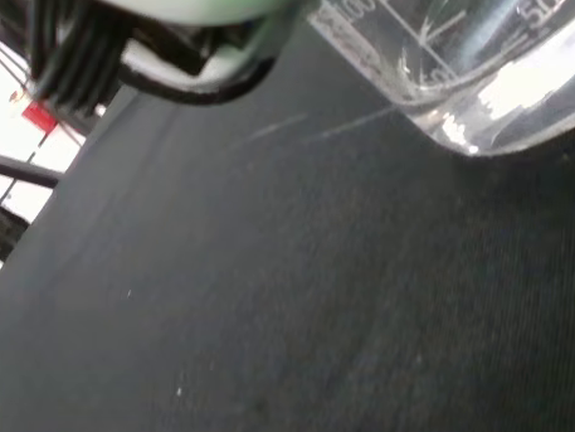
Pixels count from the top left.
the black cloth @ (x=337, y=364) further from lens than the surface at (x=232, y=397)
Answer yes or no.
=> no
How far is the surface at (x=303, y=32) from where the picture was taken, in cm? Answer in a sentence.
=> Seen from the camera, the surface at (x=303, y=32) lies at a depth of 30.6 cm.
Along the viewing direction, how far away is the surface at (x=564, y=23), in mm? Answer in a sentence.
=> From the viewpoint of this photo, the surface at (x=564, y=23) is 113 mm away.
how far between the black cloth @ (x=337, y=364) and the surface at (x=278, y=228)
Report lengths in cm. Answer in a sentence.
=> The segment joining the black cloth @ (x=337, y=364) and the surface at (x=278, y=228) has a length of 6.7 cm.
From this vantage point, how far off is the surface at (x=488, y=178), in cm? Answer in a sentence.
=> Looking through the camera, the surface at (x=488, y=178) is about 13.3 cm away.
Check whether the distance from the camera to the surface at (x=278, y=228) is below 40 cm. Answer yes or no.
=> yes
